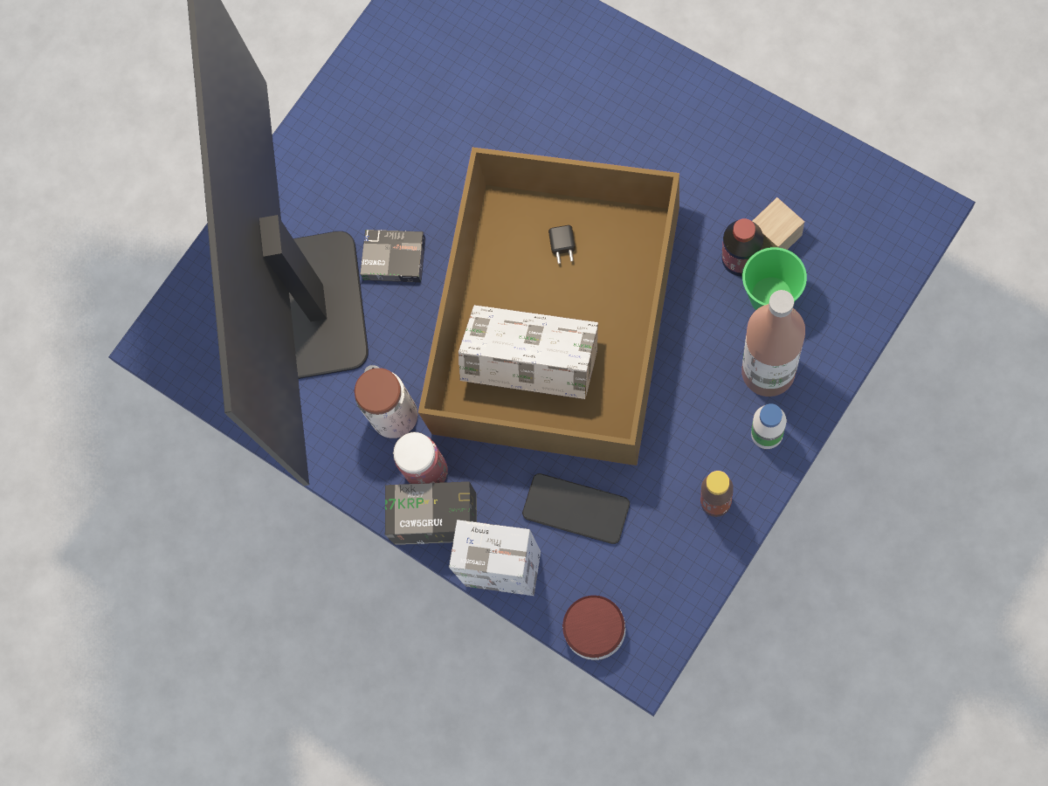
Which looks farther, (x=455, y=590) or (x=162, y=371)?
(x=455, y=590)

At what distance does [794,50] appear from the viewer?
3023 millimetres

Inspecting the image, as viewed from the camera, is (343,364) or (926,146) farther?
(926,146)

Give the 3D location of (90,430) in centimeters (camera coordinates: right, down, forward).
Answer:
(-83.1, 7.1, 295.0)

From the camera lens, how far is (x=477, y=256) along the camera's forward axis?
2290 millimetres

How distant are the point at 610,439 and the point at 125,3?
171.4 centimetres

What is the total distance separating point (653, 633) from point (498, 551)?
0.271m

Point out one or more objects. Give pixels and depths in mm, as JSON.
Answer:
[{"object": "box", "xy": [393, 256], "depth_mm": 2277}, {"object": "bottle", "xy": [773, 346], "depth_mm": 1996}]

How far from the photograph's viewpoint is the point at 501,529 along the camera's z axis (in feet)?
6.589

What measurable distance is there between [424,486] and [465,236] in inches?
14.63

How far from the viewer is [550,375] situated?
2146 mm

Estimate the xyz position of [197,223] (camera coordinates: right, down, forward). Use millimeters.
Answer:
(-646, -336, 3047)

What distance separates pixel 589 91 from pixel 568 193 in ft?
0.577

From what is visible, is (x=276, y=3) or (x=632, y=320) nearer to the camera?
(x=632, y=320)

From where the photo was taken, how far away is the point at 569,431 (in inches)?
81.94

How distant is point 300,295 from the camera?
2.174 metres

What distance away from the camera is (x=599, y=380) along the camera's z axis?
2219 mm

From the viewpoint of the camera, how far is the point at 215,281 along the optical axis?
5.794 ft
